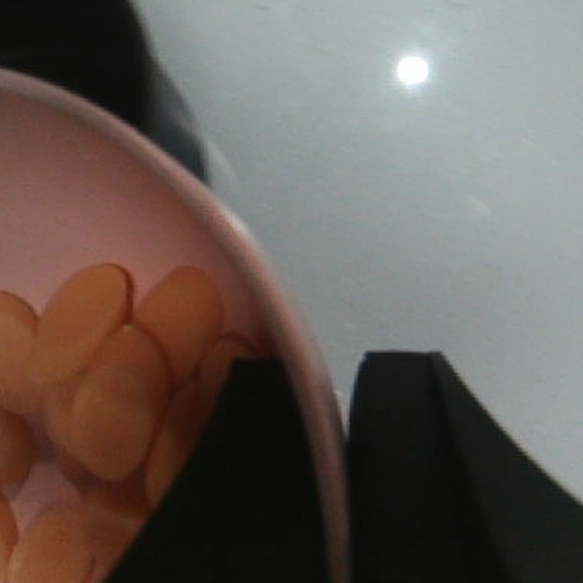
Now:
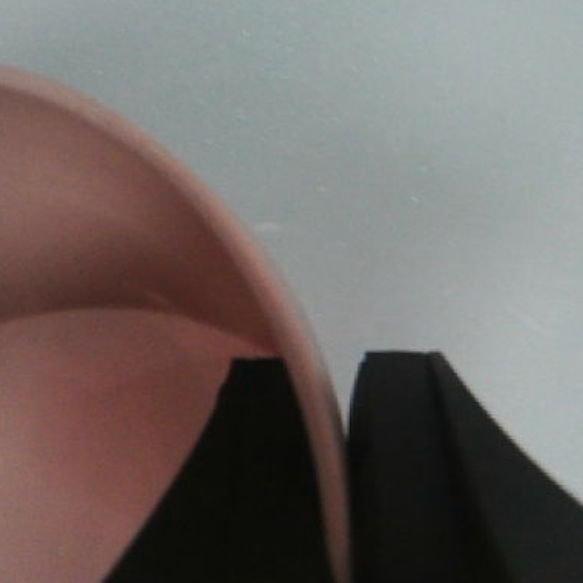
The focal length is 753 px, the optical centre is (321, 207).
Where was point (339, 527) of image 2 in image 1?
on the gripper
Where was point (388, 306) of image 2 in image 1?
out of view
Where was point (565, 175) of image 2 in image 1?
out of view
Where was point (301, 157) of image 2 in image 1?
out of view
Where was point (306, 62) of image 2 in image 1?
out of view
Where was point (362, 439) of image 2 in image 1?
on the gripper
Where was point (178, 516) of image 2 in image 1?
on the gripper
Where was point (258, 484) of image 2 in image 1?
on the gripper
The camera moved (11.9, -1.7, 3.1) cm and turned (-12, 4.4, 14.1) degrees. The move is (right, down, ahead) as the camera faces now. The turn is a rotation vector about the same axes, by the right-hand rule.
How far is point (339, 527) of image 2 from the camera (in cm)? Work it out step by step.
In image 1: it moves with the camera, so can't triangulate
Depth ~ 8.2 cm
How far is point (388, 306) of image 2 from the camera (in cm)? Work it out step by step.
In image 1: out of view, so can't triangulate
Depth ~ 25.9 cm
